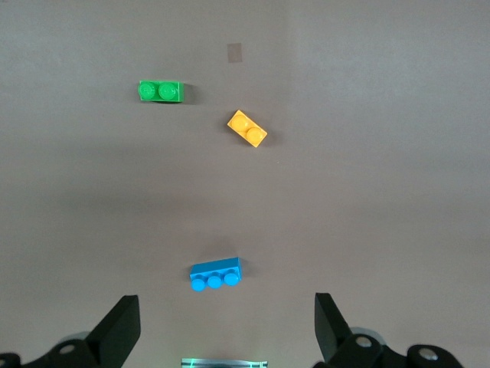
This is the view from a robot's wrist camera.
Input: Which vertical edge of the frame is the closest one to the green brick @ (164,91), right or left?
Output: left
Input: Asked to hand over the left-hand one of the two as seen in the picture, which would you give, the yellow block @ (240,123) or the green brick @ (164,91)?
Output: the green brick
